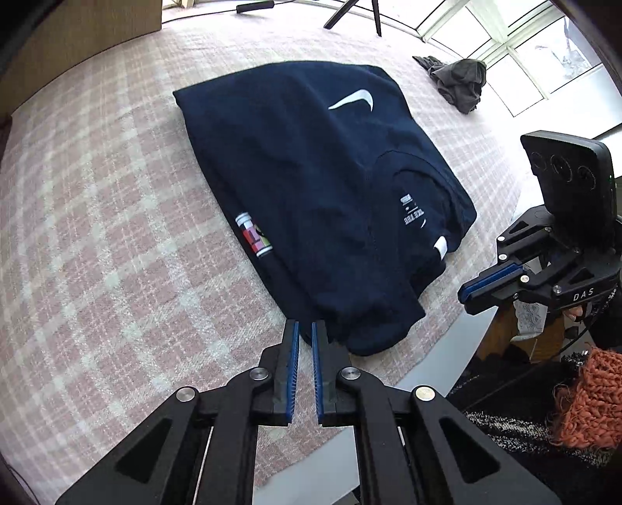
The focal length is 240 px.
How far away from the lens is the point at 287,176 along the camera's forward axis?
163mm

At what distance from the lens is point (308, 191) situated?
0.534ft

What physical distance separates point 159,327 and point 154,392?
48 millimetres

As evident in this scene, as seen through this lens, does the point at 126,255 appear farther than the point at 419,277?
No

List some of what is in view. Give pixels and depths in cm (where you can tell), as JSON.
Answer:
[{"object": "crumpled grey garment", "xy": [463, 77]}, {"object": "pink checked bedcover", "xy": [96, 234]}, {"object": "wooden headboard", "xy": [78, 34]}, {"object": "navy T-shirt", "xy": [311, 175], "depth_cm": 16.5}]

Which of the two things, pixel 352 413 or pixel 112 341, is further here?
pixel 112 341

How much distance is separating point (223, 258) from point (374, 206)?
0.118 m

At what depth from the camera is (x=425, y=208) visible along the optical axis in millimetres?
195

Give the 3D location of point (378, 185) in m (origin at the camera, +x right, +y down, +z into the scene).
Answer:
(0.056, -0.061, 0.178)

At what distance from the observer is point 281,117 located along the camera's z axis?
6.42 inches

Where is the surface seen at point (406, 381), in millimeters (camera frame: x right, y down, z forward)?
(95, 114, 198)

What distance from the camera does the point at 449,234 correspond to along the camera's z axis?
21.7cm

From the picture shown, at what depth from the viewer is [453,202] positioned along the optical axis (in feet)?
0.712

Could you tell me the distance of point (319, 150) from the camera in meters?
0.170

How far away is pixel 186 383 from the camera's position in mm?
132

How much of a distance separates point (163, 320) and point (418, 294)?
210mm

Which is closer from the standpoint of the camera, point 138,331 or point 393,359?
point 138,331

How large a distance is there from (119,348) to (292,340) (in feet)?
0.409
